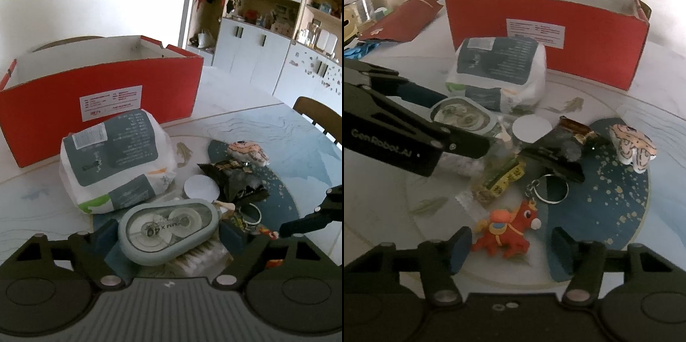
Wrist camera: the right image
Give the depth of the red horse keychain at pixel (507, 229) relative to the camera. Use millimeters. Approximately 162 millimeters.
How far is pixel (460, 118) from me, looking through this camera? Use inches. Approximately 7.8 inches.
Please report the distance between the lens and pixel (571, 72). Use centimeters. Approximately 28.9 centimeters.
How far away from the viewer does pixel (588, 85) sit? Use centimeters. Approximately 27.7 centimeters.
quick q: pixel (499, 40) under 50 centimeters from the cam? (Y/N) Y.
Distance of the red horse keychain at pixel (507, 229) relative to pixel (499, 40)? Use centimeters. Approximately 20.5 centimeters.
